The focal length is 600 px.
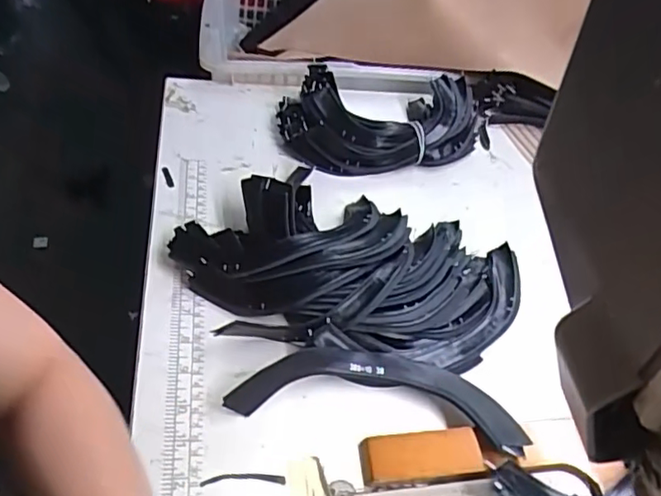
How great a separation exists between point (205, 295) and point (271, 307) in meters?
0.06

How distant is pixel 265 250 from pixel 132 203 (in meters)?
1.16

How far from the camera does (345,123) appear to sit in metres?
0.56

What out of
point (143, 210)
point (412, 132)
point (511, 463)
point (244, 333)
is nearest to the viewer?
point (511, 463)

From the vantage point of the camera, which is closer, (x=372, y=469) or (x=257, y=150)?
(x=372, y=469)

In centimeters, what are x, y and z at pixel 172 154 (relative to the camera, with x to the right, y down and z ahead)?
(-14.8, -8.8, 56.2)

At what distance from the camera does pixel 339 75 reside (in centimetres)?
62.7

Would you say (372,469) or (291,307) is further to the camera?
(291,307)

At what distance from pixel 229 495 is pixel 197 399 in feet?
0.23

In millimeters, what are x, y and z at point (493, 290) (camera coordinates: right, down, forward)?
(135, 35, 497)

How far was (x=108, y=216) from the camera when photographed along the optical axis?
1549mm

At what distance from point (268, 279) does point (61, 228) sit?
1.32m

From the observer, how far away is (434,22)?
0.54 meters

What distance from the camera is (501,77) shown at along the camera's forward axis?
63.9 centimetres

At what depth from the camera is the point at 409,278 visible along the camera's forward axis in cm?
46.9

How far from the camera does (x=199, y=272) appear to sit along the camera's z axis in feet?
1.53

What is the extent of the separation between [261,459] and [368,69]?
1.376ft

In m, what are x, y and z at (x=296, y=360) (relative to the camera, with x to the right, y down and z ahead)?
(-0.024, 0.079, 0.423)

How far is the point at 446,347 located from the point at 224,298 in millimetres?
175

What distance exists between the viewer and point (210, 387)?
426 mm

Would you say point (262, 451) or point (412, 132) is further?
point (412, 132)

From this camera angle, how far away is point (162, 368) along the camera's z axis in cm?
43.0

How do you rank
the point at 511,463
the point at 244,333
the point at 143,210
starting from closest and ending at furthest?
1. the point at 511,463
2. the point at 244,333
3. the point at 143,210
